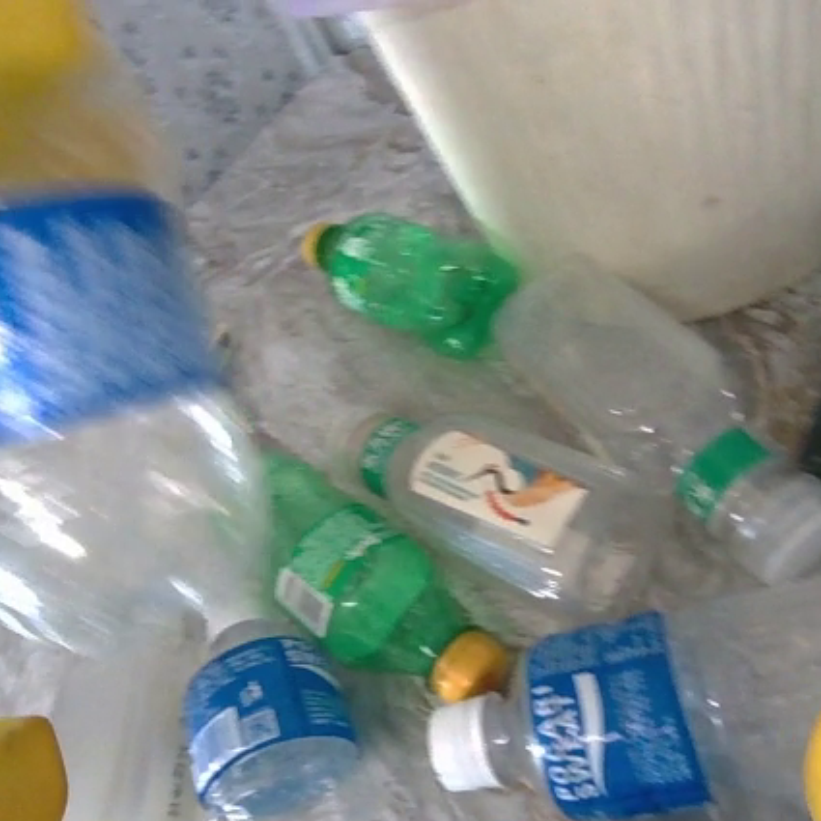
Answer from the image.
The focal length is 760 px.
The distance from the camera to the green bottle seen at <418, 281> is 39.7 cm.
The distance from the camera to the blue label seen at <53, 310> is 13.9 cm.
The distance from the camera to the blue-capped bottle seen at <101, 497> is 15.2 cm.
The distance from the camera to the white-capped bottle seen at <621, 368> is 30.5 cm.
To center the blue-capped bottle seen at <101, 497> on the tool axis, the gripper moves 6.7 cm to the left and 0.1 cm up.
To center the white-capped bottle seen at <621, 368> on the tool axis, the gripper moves 7.8 cm to the right and 2.3 cm down.
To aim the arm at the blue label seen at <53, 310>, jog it 7.0 cm to the left and 3.8 cm up.
